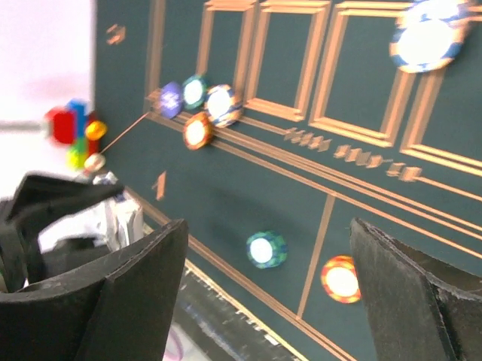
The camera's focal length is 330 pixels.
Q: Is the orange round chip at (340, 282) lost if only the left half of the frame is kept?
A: yes
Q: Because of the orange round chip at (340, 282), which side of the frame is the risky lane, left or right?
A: right
